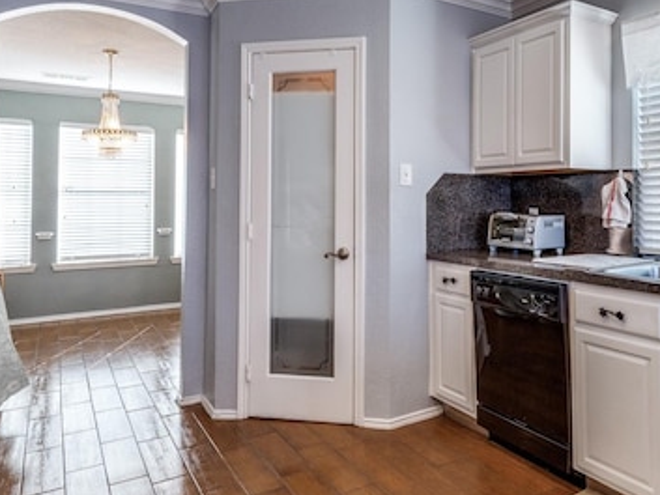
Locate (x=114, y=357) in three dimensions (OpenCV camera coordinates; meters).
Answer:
(-1.59, 0.83, 4.68)

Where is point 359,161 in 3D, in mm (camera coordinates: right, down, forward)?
(173, -462, 2961)

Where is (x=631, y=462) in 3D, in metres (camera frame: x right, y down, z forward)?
(1.11, 0.79, 1.95)

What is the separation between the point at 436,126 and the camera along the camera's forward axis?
302 centimetres

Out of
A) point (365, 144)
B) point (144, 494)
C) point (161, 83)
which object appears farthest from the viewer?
point (161, 83)

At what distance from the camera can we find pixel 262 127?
3.12 metres

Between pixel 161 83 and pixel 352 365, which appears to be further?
pixel 161 83

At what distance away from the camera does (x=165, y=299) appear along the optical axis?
21.7ft

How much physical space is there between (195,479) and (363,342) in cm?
99

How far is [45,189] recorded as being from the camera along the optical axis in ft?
20.0

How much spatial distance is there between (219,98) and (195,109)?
0.92 ft

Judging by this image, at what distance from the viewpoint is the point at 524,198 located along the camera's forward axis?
3.22 m

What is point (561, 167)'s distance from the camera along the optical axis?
258 cm

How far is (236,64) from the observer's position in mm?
3158

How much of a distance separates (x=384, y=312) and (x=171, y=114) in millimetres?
4425

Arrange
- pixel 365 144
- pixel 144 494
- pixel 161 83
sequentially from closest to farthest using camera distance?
pixel 144 494 → pixel 365 144 → pixel 161 83

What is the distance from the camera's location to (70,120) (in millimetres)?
6152

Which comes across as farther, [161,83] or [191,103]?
[161,83]

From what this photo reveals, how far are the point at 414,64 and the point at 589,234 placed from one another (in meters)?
1.31

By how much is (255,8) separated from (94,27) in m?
1.57

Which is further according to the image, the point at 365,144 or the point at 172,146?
the point at 172,146

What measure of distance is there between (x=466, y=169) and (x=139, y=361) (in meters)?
2.91

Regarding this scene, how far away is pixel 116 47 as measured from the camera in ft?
15.0
